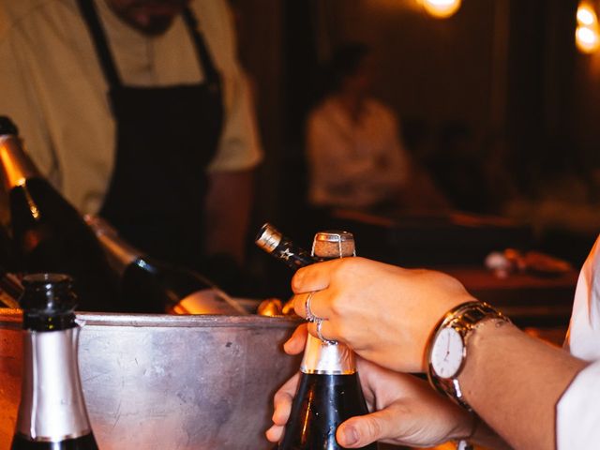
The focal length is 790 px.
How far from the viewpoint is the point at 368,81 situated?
4.25 metres

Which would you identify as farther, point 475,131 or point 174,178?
point 475,131

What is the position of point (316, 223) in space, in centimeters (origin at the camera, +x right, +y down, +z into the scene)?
(8, -1, 380)

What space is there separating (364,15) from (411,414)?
5.62m

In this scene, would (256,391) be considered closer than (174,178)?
Yes

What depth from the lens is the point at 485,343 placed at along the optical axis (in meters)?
0.60

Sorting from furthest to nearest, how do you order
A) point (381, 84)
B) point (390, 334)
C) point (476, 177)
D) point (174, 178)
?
point (381, 84) → point (476, 177) → point (174, 178) → point (390, 334)

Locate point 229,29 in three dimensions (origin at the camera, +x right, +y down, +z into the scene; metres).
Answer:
(-0.16, -0.43, 1.74)

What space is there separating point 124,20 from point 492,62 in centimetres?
578

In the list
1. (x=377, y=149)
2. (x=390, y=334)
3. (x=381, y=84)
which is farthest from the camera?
(x=381, y=84)

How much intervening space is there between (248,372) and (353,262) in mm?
145

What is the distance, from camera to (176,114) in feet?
5.03

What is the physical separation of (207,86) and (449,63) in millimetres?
5281

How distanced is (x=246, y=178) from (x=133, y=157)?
35cm

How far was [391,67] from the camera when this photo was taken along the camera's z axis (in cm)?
632

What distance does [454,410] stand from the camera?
0.71 m

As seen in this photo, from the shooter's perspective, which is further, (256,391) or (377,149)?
(377,149)

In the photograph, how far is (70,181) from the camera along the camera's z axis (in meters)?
1.39

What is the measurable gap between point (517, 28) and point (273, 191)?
325 cm

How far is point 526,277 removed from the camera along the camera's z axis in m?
1.66

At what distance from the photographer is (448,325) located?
600 mm

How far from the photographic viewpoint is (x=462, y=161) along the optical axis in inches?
211

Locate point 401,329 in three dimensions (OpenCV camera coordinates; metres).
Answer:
(0.08, 0.08, 0.61)
